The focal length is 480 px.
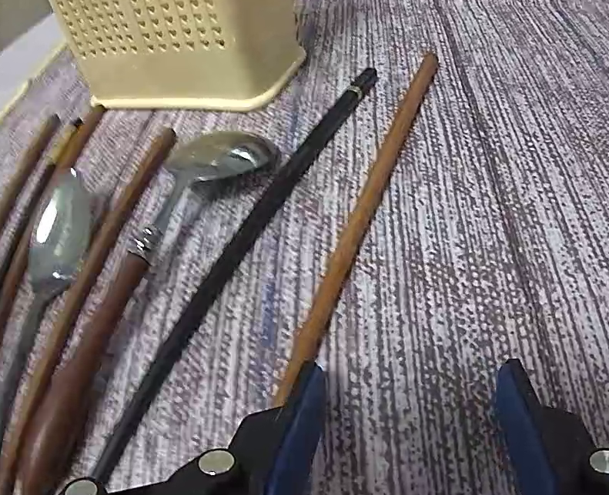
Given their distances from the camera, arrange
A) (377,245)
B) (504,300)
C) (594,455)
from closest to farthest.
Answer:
(594,455)
(504,300)
(377,245)

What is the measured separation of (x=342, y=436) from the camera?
12.1 cm

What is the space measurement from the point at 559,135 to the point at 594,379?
114 millimetres

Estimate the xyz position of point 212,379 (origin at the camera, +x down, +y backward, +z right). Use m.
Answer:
(0.040, -0.140, -0.029)

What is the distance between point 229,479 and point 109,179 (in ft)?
0.591

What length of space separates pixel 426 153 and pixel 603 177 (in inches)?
2.90

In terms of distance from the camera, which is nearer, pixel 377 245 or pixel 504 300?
pixel 504 300

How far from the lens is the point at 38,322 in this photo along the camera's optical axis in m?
0.169

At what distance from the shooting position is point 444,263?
149 millimetres

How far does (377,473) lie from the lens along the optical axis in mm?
112

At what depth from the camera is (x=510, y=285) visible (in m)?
0.138

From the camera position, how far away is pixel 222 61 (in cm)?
21.3

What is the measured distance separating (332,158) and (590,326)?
0.120m

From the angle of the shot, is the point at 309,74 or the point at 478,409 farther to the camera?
the point at 309,74

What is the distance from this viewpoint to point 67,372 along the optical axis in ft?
0.456

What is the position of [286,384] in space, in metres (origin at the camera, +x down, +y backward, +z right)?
(0.039, -0.133, -0.006)

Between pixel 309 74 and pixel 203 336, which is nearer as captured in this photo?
pixel 203 336

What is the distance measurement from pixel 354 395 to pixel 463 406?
1.19 inches

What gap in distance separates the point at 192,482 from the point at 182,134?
0.612ft

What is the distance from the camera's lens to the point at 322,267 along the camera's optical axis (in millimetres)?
159

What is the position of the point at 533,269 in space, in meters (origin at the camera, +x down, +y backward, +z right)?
(0.007, -0.140, 0.074)

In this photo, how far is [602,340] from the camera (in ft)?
0.388

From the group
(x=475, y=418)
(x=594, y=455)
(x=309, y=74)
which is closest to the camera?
(x=594, y=455)
